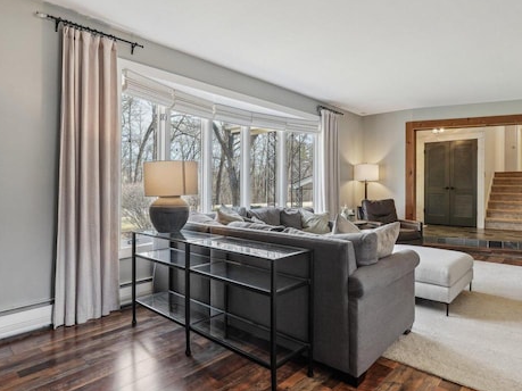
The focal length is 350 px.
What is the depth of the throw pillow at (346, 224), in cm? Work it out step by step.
Edge pixels: (331, 230), (360, 230)
Physical size ≈ 21.5 cm
Size in pixels = 360 - 331 = 29 px
Depth = focal length · physical size / size in pixels = 350 · 21.5 / 29 = 259.5 cm
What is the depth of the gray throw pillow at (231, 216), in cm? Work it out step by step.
Edge pixels: (216, 217), (243, 217)
Physical size ≈ 24.7 cm
Size in pixels = 243 - 216 = 27 px
Depth = focal length · physical size / size in pixels = 350 · 24.7 / 27 = 320.2 cm
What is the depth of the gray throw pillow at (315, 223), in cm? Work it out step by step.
Edge pixels: (302, 222), (329, 222)
Physical size ≈ 32.1 cm
Size in pixels = 329 - 302 = 27 px
Depth = focal length · physical size / size in pixels = 350 · 32.1 / 27 = 416.1 cm
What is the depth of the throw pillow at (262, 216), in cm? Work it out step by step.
Edge pixels: (249, 214), (280, 214)
Physical size ≈ 36.6 cm
Size in pixels = 280 - 249 = 31 px
Depth = focal length · physical size / size in pixels = 350 · 36.6 / 31 = 413.2 cm
